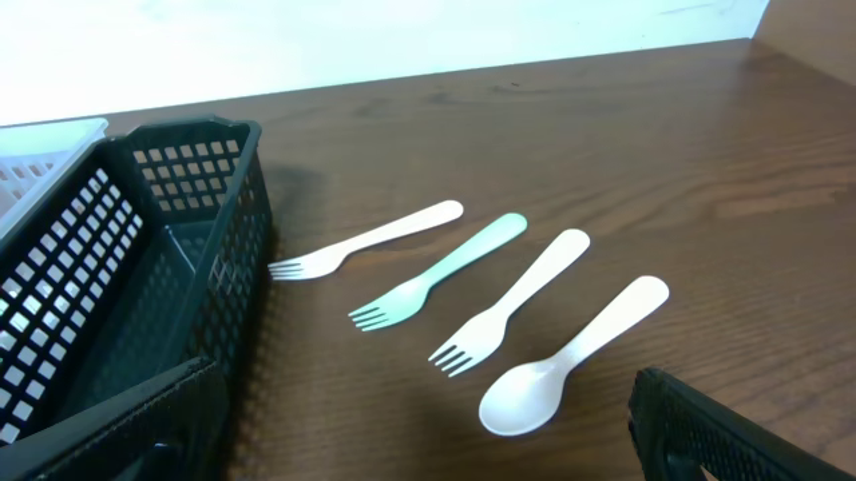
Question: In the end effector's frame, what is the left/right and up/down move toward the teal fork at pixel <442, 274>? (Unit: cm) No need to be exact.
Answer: Move 1 cm to the right and 8 cm down.

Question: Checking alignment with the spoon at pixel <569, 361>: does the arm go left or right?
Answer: From what I can see, right.

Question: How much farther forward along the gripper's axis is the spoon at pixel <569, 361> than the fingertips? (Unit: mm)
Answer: Still 130 mm.

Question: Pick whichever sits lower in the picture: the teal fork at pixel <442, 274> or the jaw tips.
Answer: The jaw tips are lower in the picture.

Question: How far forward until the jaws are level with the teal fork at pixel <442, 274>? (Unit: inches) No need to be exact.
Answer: Looks like 8 in.

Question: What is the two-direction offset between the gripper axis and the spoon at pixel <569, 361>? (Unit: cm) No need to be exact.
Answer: To center the spoon at pixel <569, 361> on the tool axis, the gripper moves 8 cm to the right and 10 cm down.

